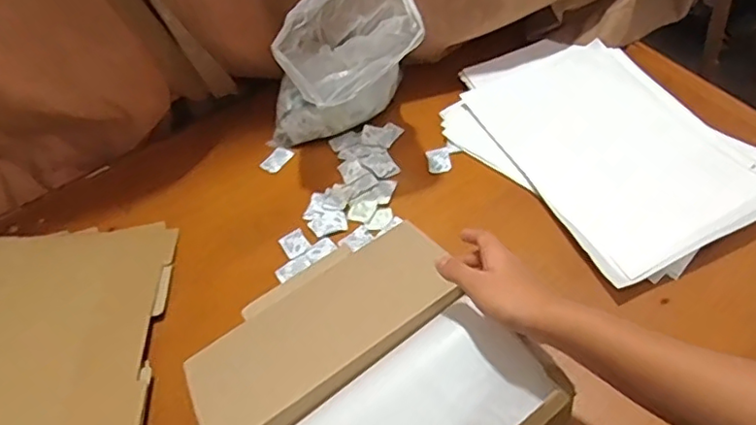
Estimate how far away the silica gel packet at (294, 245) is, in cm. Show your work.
Edge pixels: (283, 250), (305, 236)
Real size: about 3.2 cm
Size in the image = sqrt((305 - 283)^2 + (250 - 236)^2) = 26 px
Focal length: about 600 px
Distance from the camera = focal length * real size / size in the image = 600 * 3.2 / 26 = 73.8 cm
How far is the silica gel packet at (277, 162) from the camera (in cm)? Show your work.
Edge pixels: (265, 171), (288, 148)
Real size: about 4.4 cm
Size in the image = sqrt((288 - 265)^2 + (171 - 148)^2) = 33 px
Distance from the camera = focal length * real size / size in the image = 600 * 4.4 / 33 = 80.0 cm
